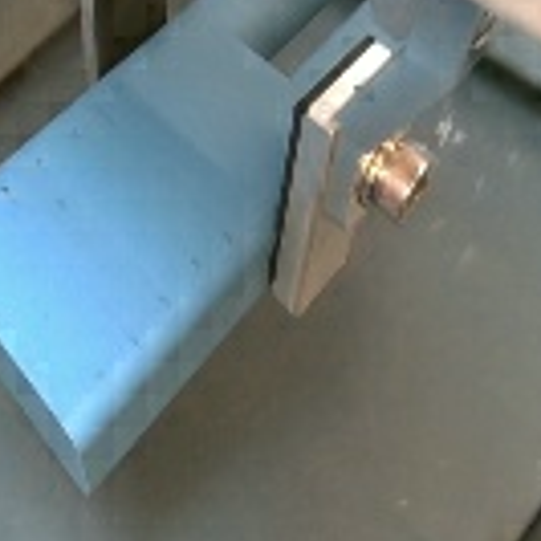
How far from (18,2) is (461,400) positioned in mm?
191

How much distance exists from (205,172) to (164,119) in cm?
1.5

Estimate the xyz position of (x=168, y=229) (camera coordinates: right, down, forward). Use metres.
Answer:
(-0.021, -0.006, 0.131)

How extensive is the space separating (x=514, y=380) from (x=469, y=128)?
8.1 cm

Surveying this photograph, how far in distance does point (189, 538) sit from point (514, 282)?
0.126 m

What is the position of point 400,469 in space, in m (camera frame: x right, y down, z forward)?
(0.037, 0.043, 0.190)

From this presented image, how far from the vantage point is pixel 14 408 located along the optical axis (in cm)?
18.2

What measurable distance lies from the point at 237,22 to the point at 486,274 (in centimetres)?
11.0

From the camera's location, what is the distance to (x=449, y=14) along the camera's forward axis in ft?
0.354

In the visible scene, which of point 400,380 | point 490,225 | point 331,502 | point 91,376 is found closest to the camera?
point 91,376

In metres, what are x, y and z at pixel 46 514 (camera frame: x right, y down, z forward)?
(-0.062, 0.051, 0.170)

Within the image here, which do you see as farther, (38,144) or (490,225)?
(490,225)

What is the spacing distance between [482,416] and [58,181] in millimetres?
137

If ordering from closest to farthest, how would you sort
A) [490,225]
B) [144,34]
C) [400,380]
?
[144,34] < [400,380] < [490,225]

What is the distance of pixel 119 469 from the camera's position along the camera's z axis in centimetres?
17.8

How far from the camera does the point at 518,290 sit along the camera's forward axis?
22.5 cm

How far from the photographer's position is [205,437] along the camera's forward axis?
0.187 meters

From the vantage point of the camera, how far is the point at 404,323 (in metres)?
0.213

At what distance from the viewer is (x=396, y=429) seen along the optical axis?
196mm

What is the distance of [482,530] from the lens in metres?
0.186

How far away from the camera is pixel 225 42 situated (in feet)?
0.523

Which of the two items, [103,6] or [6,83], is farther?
[6,83]

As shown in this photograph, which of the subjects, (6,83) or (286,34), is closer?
(286,34)
